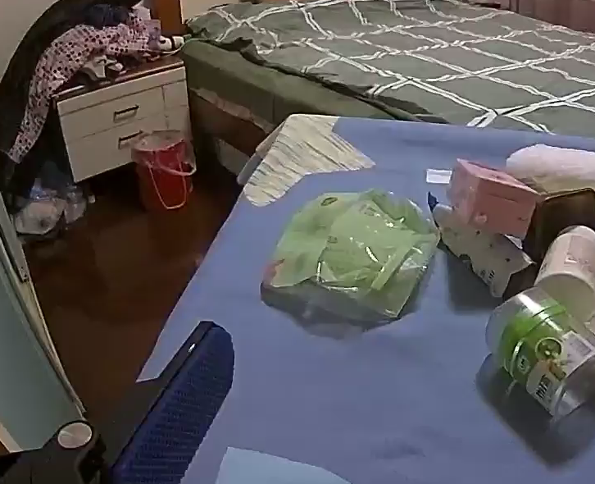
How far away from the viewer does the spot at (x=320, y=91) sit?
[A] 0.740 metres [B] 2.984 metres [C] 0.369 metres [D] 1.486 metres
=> D
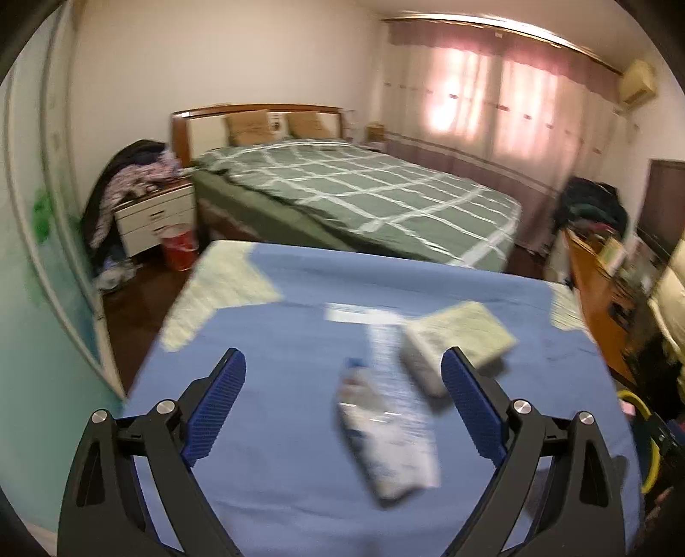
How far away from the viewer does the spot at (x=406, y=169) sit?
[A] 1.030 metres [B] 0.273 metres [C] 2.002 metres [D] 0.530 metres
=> C
